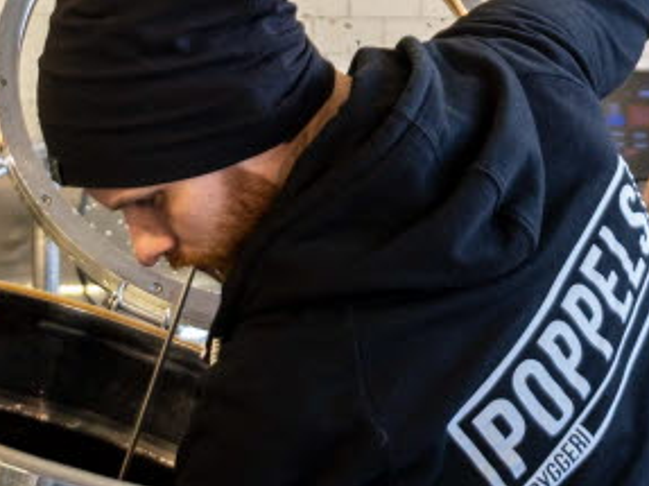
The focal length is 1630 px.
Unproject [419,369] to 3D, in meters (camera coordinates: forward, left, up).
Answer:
(1.22, -0.07, -0.09)

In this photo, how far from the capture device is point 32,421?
76.1 inches

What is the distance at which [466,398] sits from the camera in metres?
1.25

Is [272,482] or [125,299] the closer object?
[272,482]

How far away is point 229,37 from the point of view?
1203mm

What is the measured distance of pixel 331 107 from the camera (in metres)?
1.32

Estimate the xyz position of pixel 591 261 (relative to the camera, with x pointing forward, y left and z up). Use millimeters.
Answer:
(1356, -224, -15)

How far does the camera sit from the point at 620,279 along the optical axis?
1393mm

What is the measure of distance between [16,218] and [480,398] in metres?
2.30

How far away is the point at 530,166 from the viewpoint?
4.24 ft

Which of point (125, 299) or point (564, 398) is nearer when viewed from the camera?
point (564, 398)

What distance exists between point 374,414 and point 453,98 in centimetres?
27

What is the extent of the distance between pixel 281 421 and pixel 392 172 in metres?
0.20

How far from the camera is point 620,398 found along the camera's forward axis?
1.39 meters

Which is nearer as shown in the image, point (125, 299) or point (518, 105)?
point (518, 105)

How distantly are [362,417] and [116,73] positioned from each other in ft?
1.01

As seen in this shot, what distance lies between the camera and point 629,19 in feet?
5.70

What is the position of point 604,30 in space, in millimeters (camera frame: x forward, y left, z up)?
(1657, -289, 219)

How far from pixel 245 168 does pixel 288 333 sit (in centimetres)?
15

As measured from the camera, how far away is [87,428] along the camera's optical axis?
6.32 ft

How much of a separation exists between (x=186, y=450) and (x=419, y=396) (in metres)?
0.19
